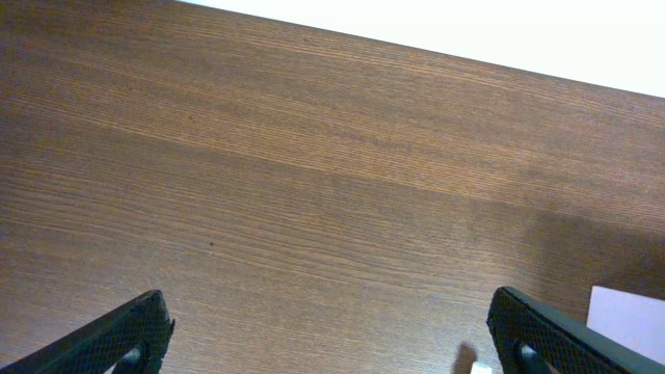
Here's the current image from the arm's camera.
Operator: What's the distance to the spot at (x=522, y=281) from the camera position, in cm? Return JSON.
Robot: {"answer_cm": 34.0}
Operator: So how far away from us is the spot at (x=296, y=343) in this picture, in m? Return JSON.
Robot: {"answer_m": 0.323}
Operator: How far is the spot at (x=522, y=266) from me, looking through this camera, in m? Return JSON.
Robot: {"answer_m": 0.342}
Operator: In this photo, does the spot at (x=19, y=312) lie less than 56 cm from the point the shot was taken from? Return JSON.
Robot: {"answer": true}
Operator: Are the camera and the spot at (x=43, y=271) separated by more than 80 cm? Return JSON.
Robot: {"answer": false}
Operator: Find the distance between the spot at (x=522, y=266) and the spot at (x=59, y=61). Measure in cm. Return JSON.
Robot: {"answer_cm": 52.0}
